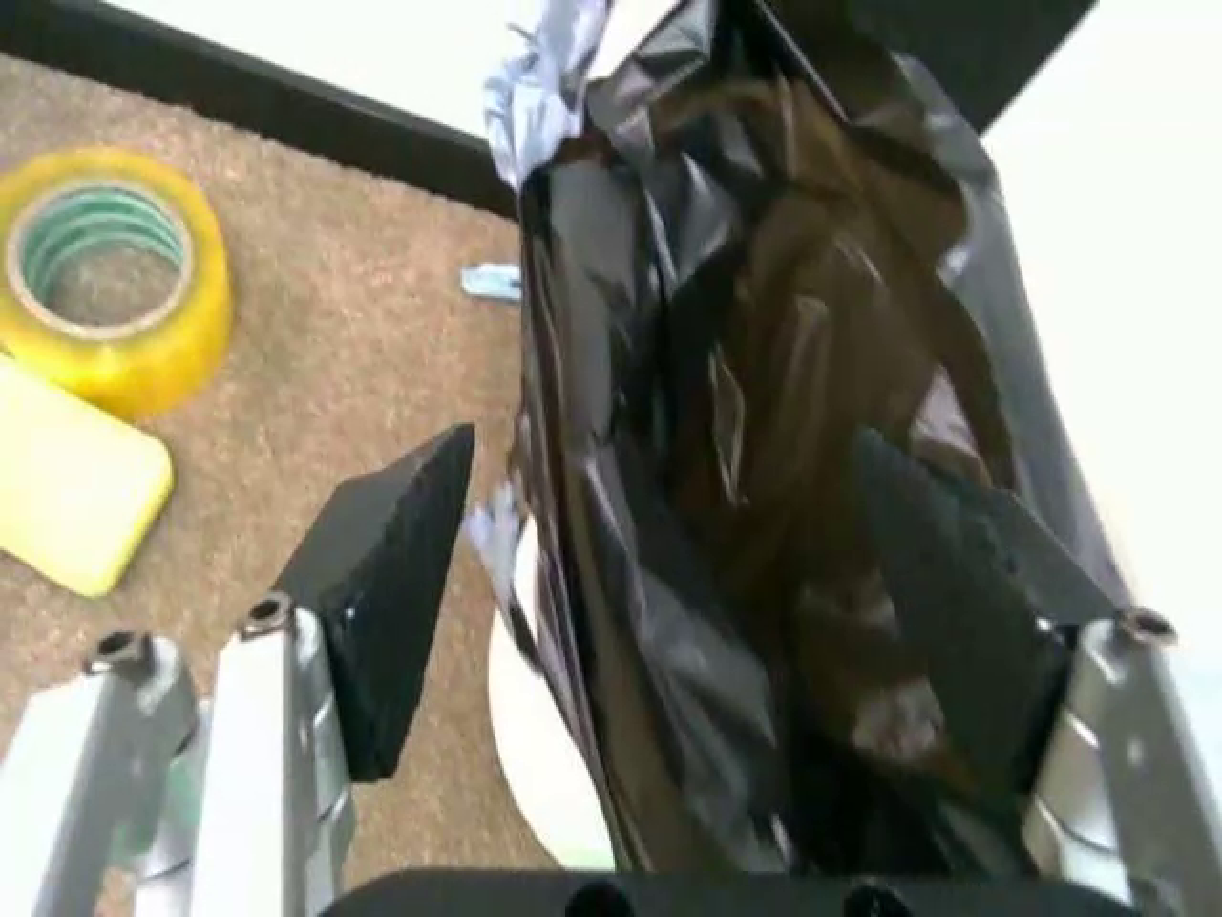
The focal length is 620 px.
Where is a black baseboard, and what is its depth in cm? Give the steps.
Location: (90, 39)
Endpoints: (249, 129), (270, 66)
Size in pixels = √((270 - 249)² + (129 - 66)²) = 66 px
True size ≈ 4.5 cm
Depth = focal length · true size / size in pixels = 620 · 4.5 / 66 = 42.3 cm
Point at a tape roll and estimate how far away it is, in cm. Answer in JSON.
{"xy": [73, 201], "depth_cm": 36.9}
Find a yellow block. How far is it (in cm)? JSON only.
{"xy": [86, 482], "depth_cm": 33.3}
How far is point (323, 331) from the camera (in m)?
0.44
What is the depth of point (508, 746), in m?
0.39
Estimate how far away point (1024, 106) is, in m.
0.48
